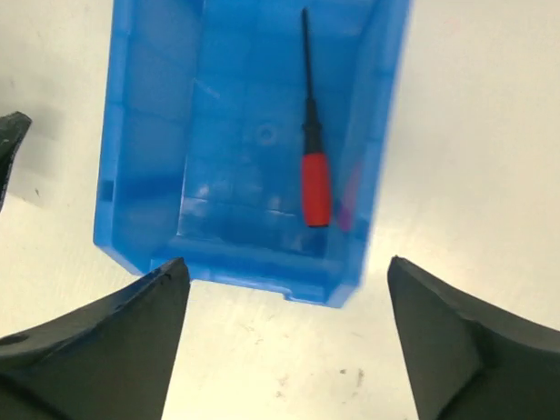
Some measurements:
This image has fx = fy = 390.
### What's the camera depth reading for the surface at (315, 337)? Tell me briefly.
Somewhere near 13.2 inches.

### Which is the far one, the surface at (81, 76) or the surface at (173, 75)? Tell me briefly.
The surface at (81, 76) is further away.

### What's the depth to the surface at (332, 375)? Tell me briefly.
The camera is 13.4 inches from the surface at (332, 375).

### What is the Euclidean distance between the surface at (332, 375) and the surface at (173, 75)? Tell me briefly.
It's about 10.8 inches.

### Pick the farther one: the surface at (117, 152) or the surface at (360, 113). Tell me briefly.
The surface at (360, 113) is further.

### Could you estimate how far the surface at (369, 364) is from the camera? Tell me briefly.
Approximately 13.2 inches.

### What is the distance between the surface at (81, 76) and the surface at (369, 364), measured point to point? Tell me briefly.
Close to 13.6 inches.

